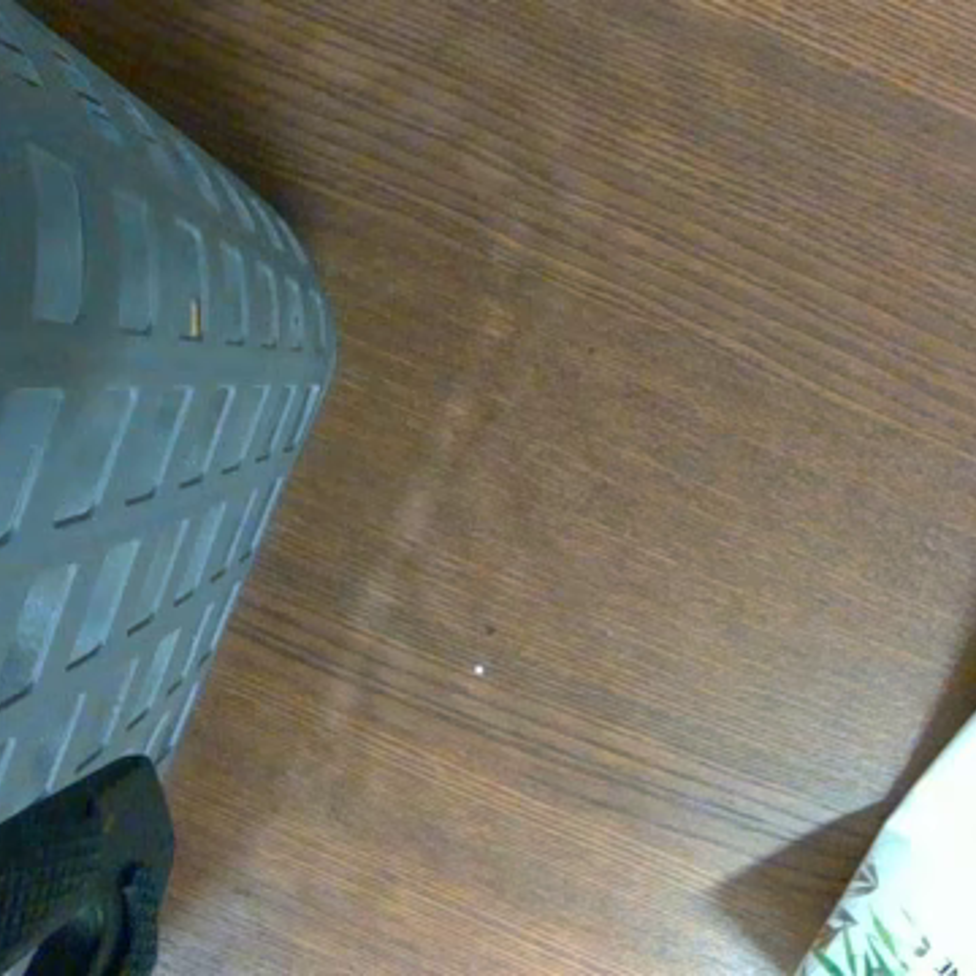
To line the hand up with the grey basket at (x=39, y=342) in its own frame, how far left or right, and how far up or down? left by 81 millimetres / up by 36 millimetres
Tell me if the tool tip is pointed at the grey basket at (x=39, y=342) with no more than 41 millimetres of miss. no
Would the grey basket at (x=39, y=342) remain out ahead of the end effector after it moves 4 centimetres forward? yes
